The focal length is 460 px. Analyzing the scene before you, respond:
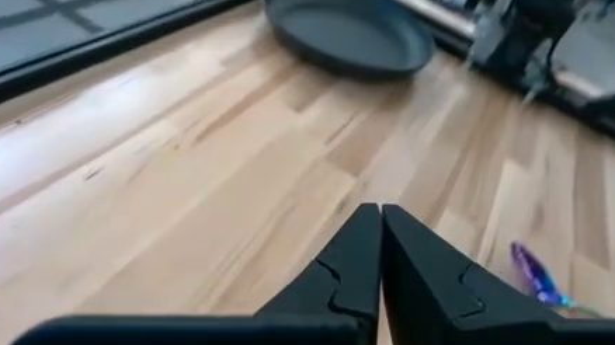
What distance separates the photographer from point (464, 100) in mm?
620

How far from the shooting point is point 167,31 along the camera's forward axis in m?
0.531

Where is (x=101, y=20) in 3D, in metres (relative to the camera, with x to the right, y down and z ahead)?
(-0.974, -0.726, 2.202)

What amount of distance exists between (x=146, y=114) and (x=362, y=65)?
259mm

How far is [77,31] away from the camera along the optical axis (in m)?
2.105

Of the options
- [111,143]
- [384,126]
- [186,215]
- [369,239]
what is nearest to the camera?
[369,239]

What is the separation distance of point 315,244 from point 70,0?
2.413 metres

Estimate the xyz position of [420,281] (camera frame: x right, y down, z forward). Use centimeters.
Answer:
(1.8, 1.7, 7.2)

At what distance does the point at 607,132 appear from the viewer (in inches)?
26.20

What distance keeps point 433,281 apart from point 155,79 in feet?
1.473

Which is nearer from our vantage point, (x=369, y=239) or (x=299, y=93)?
(x=369, y=239)

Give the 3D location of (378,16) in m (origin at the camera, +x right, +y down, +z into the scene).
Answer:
(0.115, -0.253, 0.717)

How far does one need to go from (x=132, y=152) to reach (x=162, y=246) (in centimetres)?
9.8

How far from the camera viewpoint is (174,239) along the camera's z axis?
1.128ft

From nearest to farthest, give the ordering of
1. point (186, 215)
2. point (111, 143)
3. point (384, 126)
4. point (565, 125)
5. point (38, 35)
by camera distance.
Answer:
point (186, 215) < point (111, 143) < point (384, 126) < point (565, 125) < point (38, 35)

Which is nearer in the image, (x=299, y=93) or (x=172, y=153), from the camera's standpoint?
(x=172, y=153)

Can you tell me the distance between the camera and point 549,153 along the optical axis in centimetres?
58.2

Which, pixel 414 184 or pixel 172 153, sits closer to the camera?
pixel 172 153

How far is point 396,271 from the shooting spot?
8.5 centimetres

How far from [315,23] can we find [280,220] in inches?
15.10

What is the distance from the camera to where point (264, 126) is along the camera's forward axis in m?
0.462

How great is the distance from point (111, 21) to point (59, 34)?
242 mm

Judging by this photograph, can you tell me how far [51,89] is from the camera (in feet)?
1.374
